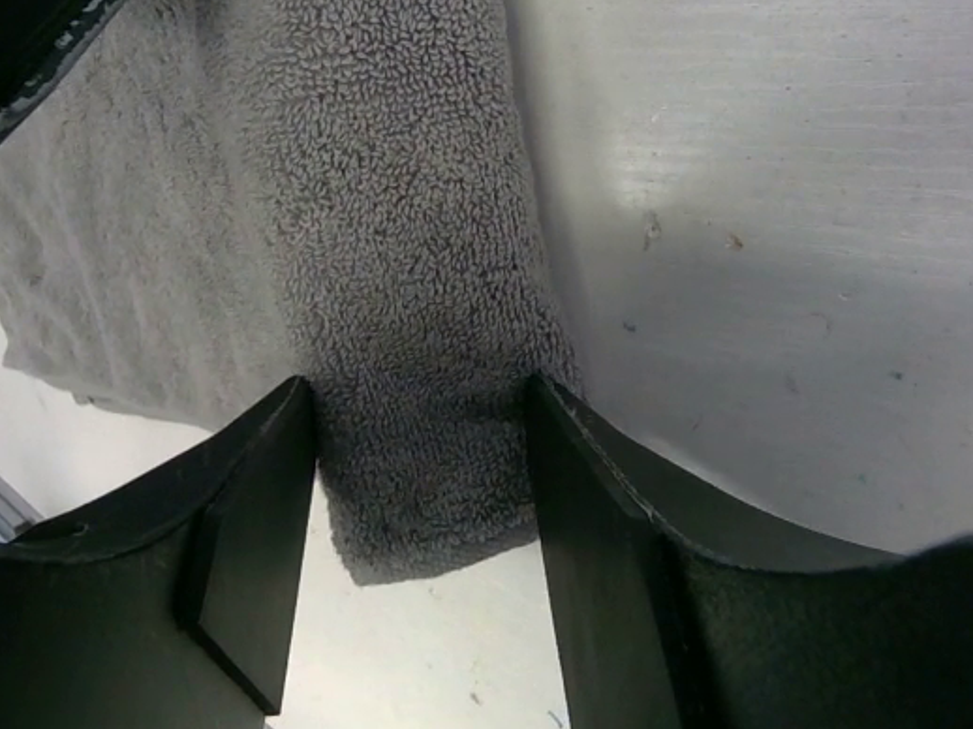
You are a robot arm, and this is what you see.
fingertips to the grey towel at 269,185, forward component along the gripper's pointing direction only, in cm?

2.5 cm

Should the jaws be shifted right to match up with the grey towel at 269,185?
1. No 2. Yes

1.

